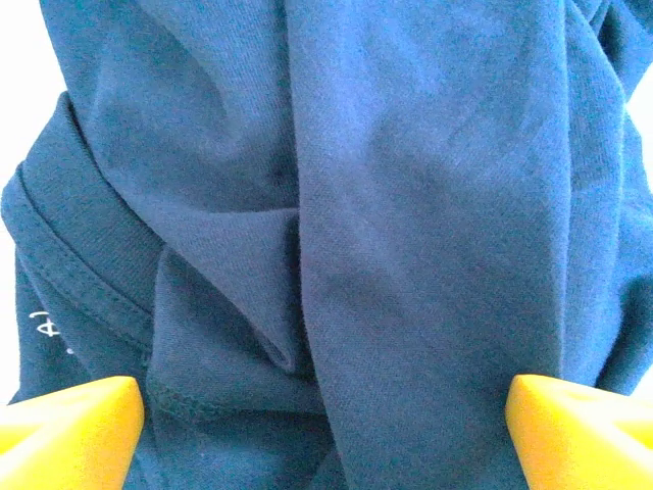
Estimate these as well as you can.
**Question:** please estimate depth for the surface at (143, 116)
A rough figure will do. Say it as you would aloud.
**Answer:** Ten centimetres

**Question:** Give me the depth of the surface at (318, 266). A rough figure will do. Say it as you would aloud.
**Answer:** Nine centimetres

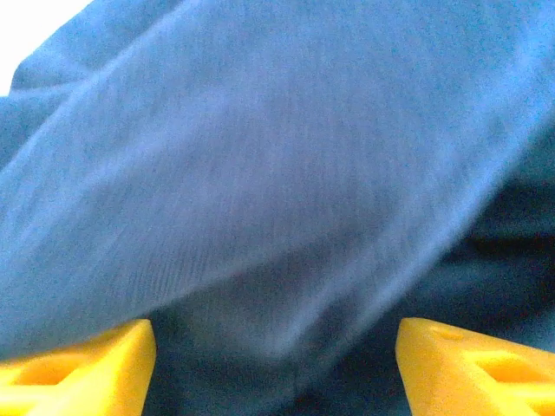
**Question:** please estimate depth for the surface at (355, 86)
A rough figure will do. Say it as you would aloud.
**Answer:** Eight centimetres

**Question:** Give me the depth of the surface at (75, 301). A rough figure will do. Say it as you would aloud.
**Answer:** Seven centimetres

